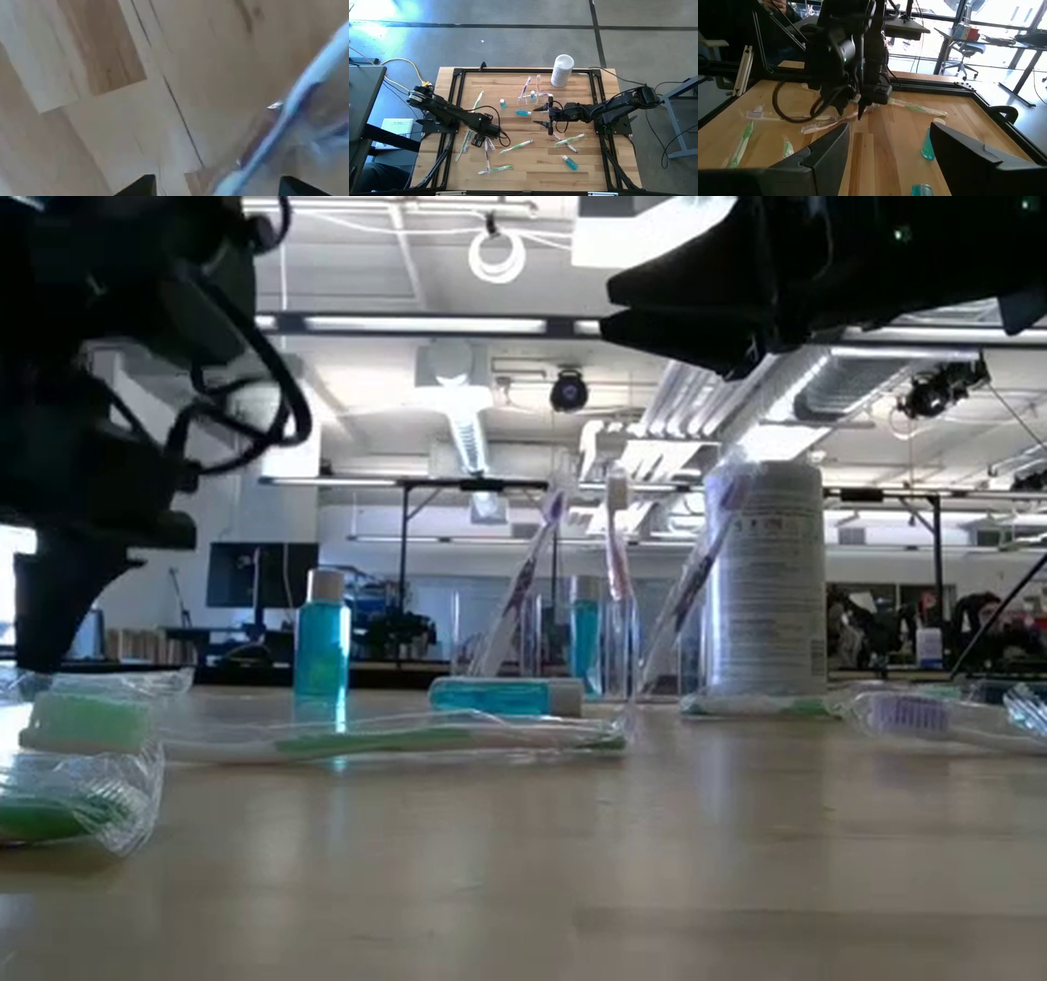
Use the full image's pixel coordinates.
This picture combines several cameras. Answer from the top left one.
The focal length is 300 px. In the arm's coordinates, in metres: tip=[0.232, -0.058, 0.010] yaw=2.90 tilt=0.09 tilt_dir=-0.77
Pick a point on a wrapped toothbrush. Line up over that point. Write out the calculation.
Wrapped toothbrush: pixel (280, 149)
Going straight down, the gripper lands at: (217, 174)
Error right in the image ≈ 0.026 m
Error up in the image ≈ 0.013 m
Image right, in the arm's axes = (cos(yaw), sin(yaw)) = (cos(2.90), sin(2.90)) = (-0.971, 0.239)
Image up, in the arm's axes = (-sin(yaw), cos(yaw)) = (-0.239, -0.971)
Move = error right × image right + error up × image up = 0.026 × (-0.971, 0.239) + 0.013 × (-0.239, -0.971) = (-0.028, -0.006) m
New position = tip + move = (0.232, -0.058) + (-0.028, -0.006) = (0.204, -0.064) m
Distance to move = √((-0.028)² + (-0.006)²) = 0.029 m
Lined up to begin with (within 0.02 m)? 0.029 ≥ 0.02, so no
